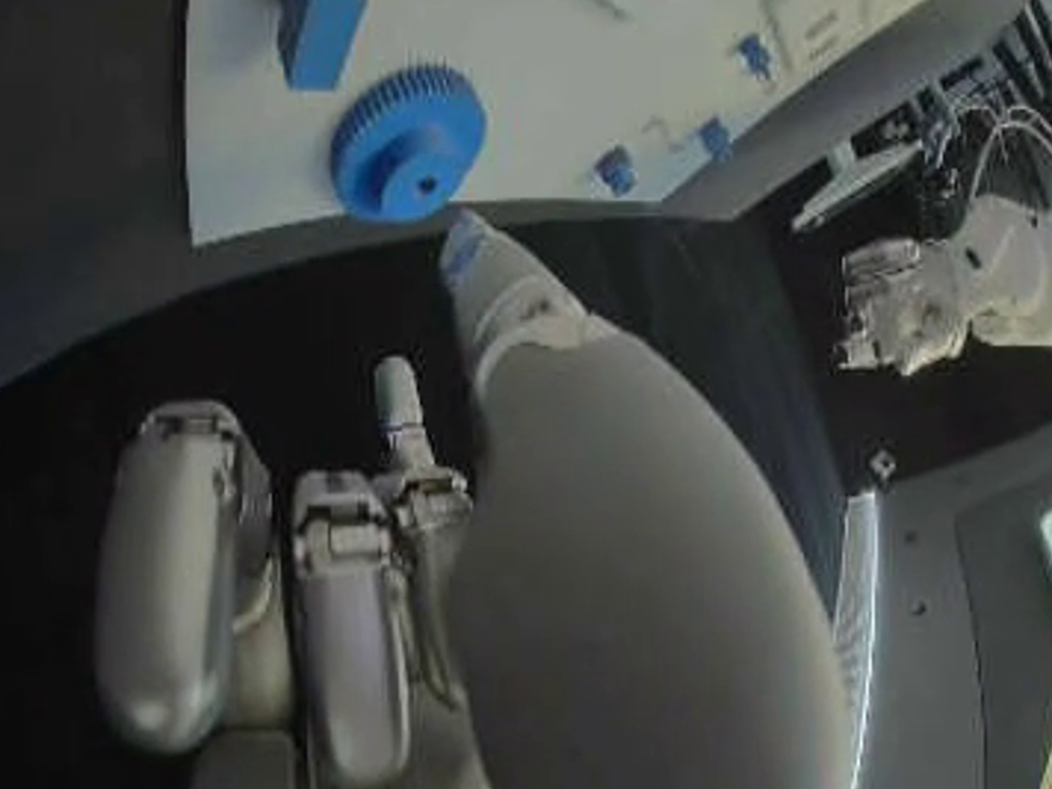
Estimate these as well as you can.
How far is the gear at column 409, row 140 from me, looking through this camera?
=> Estimated at 4.7 in.
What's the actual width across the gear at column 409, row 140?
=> About 2.2 in, judging by the image.
